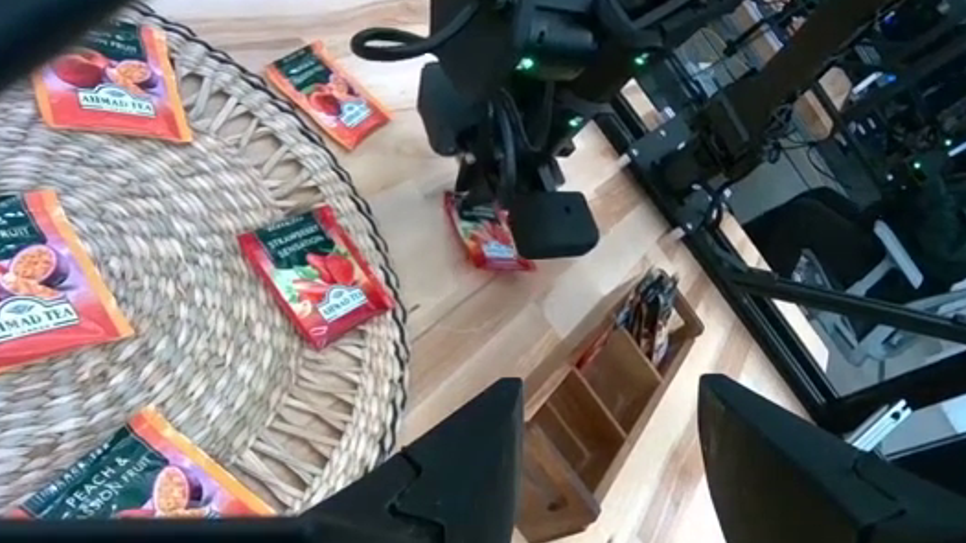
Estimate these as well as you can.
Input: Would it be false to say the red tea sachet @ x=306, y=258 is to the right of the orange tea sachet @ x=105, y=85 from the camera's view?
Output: no
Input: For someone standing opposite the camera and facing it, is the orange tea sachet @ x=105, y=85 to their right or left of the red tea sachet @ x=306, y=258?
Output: right
